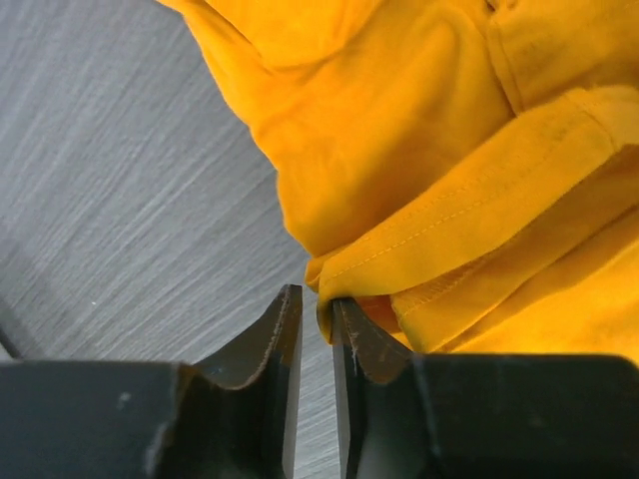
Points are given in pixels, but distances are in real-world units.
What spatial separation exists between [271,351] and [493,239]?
0.264ft

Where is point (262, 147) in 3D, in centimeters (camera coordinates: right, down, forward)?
(-2.5, -4.1, 17.0)

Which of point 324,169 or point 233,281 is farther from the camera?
point 233,281

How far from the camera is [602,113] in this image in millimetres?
112

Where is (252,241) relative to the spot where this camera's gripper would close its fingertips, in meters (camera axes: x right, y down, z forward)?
(-0.031, -0.018, 0.046)

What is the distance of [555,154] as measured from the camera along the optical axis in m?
0.116

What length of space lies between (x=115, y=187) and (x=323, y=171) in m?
0.129

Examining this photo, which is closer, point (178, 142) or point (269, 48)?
point (269, 48)

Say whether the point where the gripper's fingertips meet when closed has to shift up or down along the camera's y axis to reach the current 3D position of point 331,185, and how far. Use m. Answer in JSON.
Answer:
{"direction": "up", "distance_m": 0.040}

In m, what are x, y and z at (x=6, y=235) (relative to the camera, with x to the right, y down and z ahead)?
(-0.207, -0.004, 0.255)

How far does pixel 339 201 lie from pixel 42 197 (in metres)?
0.195

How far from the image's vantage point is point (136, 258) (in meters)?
0.224

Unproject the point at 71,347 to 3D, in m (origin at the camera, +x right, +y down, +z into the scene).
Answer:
(-0.170, 0.072, 0.264)

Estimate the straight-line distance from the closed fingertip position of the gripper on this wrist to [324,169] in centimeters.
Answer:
4.8

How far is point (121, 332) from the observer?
0.244 meters

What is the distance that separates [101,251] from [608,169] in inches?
9.76

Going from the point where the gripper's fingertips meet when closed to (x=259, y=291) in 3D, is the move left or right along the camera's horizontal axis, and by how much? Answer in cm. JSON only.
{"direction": "left", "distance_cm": 2.8}

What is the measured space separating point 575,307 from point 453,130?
0.243ft

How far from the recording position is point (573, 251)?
0.131 metres

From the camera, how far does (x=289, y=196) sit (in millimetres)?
163

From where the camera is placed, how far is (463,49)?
0.129 m

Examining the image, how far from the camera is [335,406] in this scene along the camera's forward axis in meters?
0.203

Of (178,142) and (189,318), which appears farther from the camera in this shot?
(189,318)

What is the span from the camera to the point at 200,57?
0.587 feet

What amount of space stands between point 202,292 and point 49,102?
0.136 meters

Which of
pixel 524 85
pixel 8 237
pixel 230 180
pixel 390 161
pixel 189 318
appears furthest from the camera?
pixel 8 237

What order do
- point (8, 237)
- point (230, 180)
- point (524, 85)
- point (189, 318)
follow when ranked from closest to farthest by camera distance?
1. point (524, 85)
2. point (230, 180)
3. point (189, 318)
4. point (8, 237)
